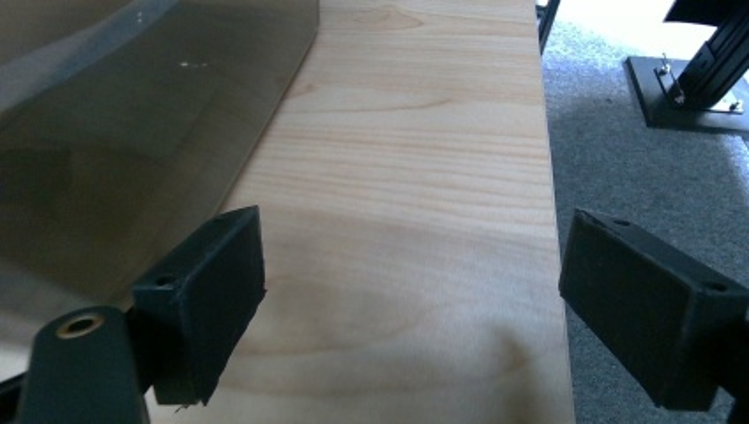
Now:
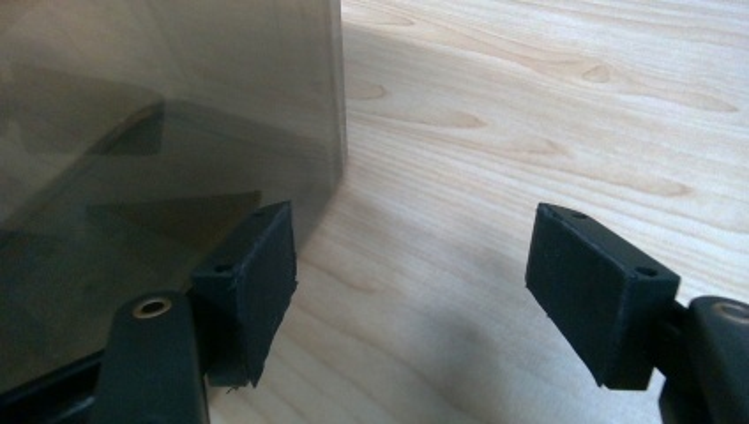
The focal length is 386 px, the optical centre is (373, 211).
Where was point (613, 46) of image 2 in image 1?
out of view
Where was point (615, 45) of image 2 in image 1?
out of view
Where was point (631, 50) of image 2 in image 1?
out of view
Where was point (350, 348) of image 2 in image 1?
out of view
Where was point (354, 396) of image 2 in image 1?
out of view
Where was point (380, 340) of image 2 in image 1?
out of view
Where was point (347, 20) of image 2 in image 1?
out of view
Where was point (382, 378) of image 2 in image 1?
out of view
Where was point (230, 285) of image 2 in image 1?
on the gripper
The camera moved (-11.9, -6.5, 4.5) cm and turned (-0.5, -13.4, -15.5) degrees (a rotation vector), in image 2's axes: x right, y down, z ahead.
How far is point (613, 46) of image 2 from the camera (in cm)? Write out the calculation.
In image 1: out of view, so can't triangulate
Depth: about 20.0 cm
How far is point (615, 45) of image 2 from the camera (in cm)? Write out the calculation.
In image 1: out of view, so can't triangulate
Depth: about 20.2 cm
